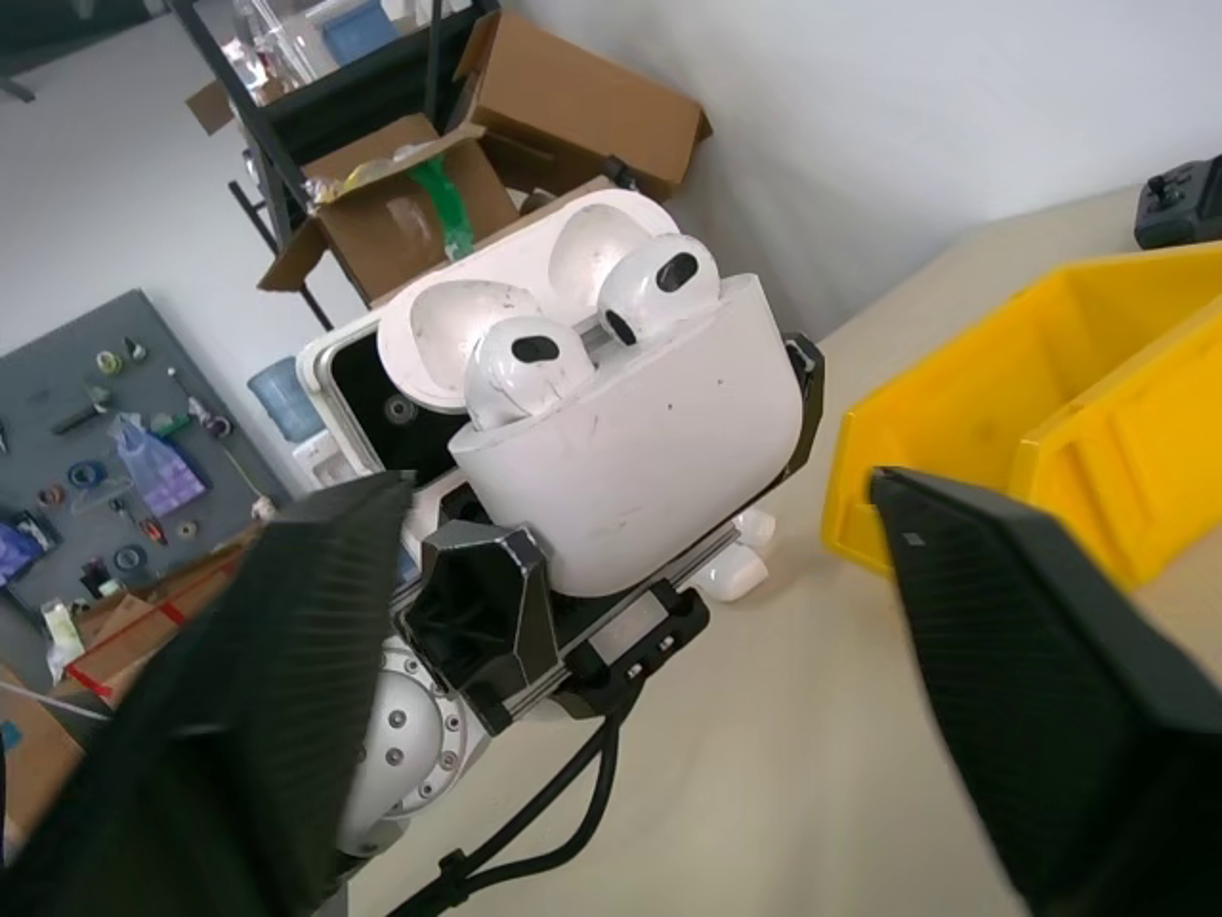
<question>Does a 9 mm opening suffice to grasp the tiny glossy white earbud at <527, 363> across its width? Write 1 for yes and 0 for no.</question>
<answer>0</answer>
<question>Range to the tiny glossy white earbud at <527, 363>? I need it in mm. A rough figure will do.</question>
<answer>Measured from the camera, the tiny glossy white earbud at <527, 363> is 107 mm away.</answer>
